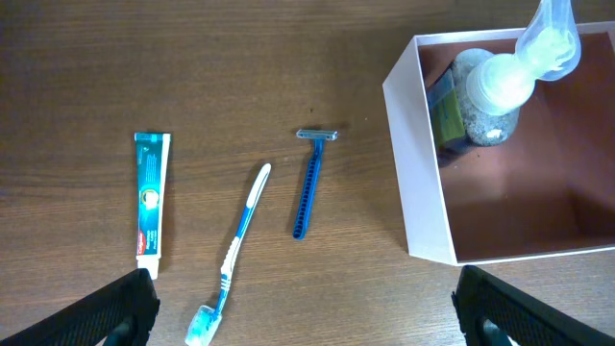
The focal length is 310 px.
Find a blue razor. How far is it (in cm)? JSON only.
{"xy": [319, 135], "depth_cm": 32.9}
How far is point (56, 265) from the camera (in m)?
0.301
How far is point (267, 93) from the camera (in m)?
0.344
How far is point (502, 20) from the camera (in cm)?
37.6
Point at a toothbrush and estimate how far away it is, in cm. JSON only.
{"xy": [208, 317], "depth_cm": 29.0}
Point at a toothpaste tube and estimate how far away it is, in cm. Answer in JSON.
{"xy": [152, 142], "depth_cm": 31.8}
